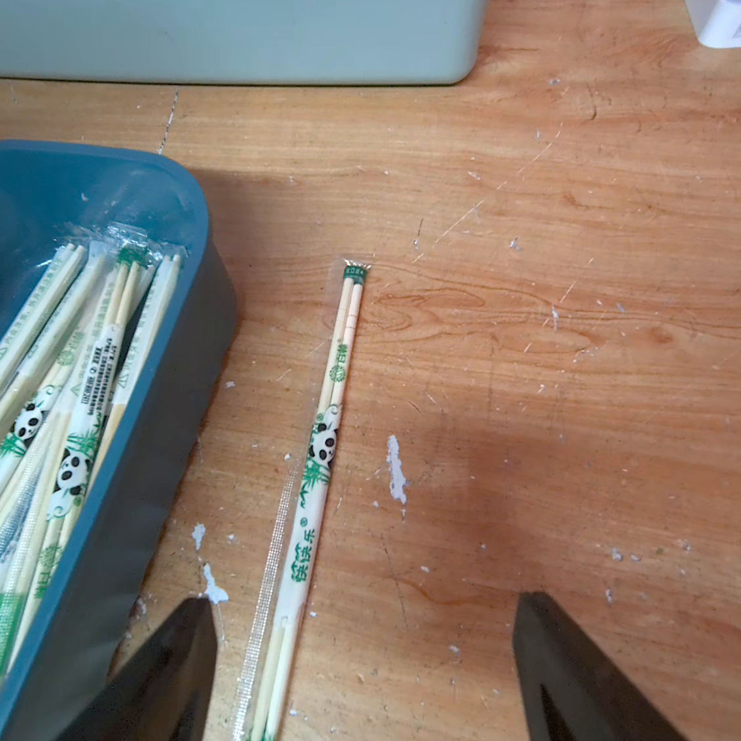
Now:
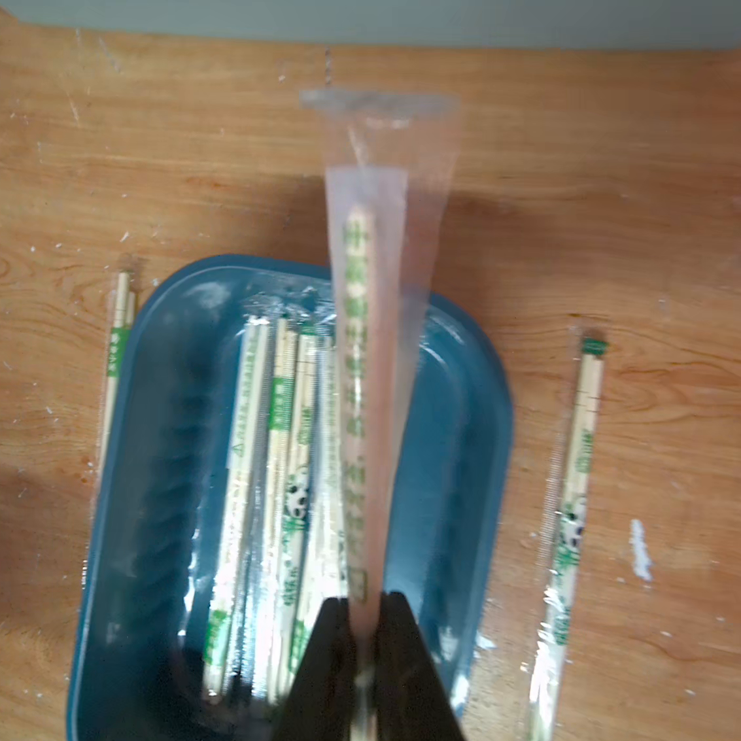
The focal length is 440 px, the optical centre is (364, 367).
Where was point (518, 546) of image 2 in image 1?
[272, 470]
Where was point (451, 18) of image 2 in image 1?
[249, 50]
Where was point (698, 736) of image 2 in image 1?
[467, 718]
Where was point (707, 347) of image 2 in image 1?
[454, 276]
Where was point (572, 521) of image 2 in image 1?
[323, 432]
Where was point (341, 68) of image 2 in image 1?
[184, 101]
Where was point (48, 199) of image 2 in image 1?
out of view
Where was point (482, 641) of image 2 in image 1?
[215, 591]
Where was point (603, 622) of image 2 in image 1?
[354, 558]
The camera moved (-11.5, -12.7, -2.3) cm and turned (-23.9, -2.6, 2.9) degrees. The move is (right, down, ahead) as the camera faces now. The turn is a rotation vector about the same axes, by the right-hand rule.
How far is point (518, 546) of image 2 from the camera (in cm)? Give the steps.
Match in image 1: (272, 470)
Lens distortion: small, but non-square pixels can throw off triangulation
Depth ≈ 22.8 cm
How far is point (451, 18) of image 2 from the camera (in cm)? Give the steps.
Match in image 1: (249, 50)
Lens distortion: small, but non-square pixels can throw off triangulation
Depth ≈ 20.4 cm
